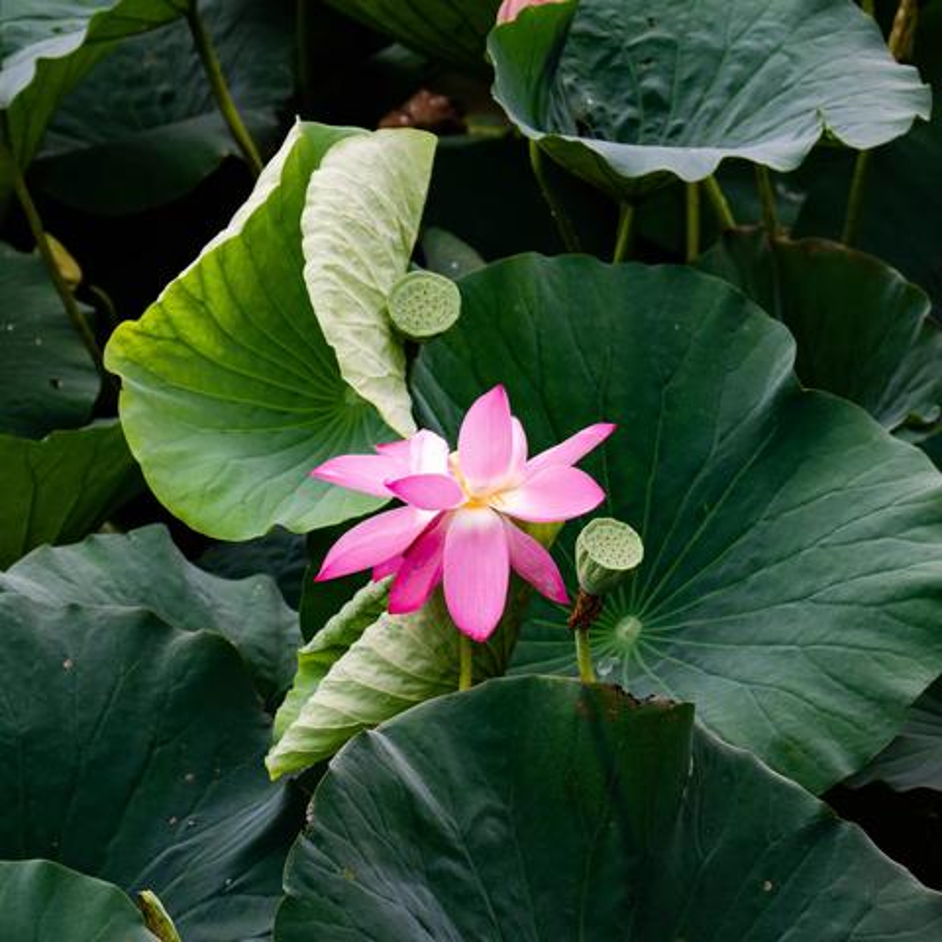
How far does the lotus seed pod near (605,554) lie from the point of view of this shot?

5.5 ft

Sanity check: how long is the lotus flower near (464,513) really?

0.7 ft

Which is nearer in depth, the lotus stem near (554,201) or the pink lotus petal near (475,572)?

the pink lotus petal

